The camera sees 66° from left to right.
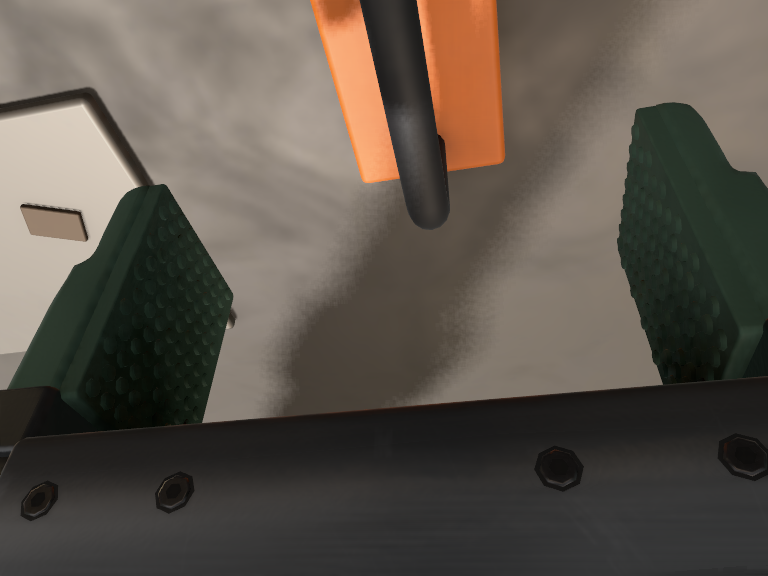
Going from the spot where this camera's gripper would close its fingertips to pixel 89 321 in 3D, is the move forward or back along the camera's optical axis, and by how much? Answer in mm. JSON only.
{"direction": "back", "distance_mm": 30}

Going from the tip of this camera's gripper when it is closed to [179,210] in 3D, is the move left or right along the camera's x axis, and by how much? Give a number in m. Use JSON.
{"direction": "left", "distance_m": 0.049}

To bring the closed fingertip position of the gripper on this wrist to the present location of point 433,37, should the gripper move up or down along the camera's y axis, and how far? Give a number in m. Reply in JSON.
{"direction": "up", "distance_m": 0.069}

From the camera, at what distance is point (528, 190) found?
10.40 inches

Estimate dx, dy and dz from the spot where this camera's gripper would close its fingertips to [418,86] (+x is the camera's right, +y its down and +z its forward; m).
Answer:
(0.005, -0.038, 0.027)

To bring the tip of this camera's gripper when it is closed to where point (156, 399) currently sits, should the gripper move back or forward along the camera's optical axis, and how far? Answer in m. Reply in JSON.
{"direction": "back", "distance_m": 0.019}

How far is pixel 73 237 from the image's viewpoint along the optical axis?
10.94 inches

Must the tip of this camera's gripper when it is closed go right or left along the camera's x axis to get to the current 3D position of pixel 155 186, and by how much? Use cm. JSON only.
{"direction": "left", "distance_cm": 5.2}

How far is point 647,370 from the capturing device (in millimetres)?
370

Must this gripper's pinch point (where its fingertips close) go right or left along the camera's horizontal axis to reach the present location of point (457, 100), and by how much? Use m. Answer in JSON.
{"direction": "right", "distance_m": 0.023}

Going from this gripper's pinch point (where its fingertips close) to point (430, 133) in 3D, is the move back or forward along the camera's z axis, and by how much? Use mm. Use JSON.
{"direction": "forward", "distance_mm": 39}

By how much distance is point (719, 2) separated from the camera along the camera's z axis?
201mm

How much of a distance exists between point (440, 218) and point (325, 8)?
7.8 cm

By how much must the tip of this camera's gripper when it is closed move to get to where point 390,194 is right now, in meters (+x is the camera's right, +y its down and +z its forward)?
(-0.001, -0.027, 0.138)

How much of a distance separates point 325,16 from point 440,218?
0.077 m

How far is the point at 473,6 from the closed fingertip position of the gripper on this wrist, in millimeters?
100

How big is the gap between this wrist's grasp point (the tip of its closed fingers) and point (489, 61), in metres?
0.103

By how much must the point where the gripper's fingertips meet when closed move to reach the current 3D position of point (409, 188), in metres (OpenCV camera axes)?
(0.004, -0.015, 0.053)

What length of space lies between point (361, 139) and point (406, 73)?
0.255 ft

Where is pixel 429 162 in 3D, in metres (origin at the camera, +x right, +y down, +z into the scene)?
(0.014, -0.038, 0.175)
